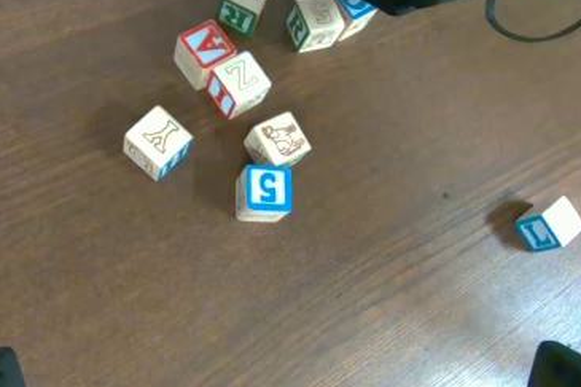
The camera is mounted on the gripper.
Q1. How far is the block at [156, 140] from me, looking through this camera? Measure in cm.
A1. Around 31.8 centimeters.

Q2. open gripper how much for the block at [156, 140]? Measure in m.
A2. Maybe 0.038 meters.

